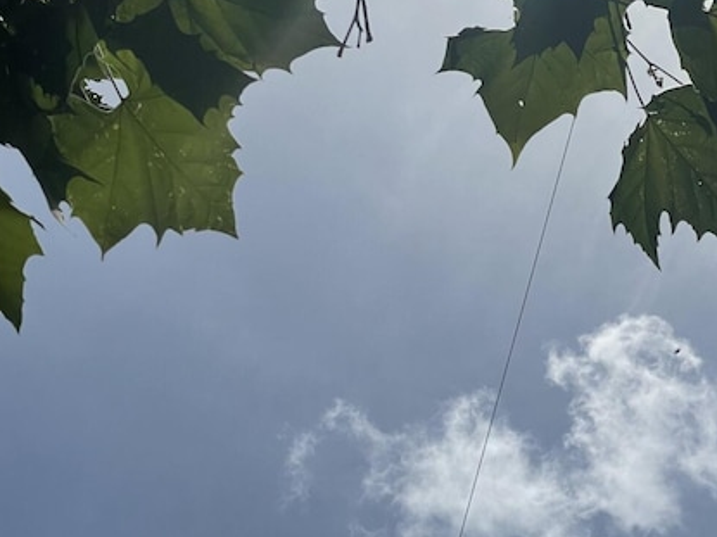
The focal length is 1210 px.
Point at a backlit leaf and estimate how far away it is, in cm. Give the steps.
Position in the image: (147, 161)
Opposite edges: (71, 104), (234, 225)
Size in the image = √((234 − 71)² + (225 − 104)²) = 203 px
Physical size ≈ 15.0 cm
Distance = focal length × physical size / size in the image = 1210 × 15.0 / 203 = 89.4 cm
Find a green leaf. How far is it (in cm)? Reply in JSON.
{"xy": [545, 45], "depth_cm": 90.1}
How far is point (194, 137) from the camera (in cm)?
88.8
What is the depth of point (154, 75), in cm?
86.0
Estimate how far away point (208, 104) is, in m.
0.863
